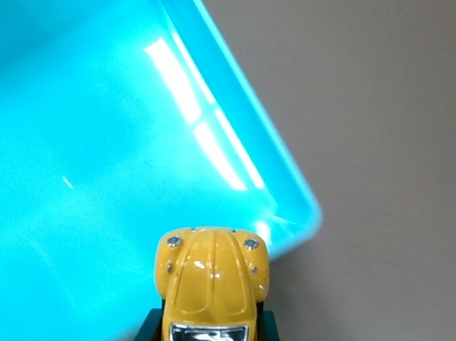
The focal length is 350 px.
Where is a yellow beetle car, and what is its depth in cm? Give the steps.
Pixel: (210, 270)
Opposite edges: (162, 324), (255, 324)
Size in pixels = 255 - 162 = 93 px
Real size ≈ 3.6 cm
Distance from the camera = focal length * real size / size in pixels = 350 * 3.6 / 93 = 13.5 cm
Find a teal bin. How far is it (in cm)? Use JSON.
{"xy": [108, 126], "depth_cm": 29.9}
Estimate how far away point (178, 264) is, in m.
0.139
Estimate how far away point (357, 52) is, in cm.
29.9
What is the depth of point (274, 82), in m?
0.298
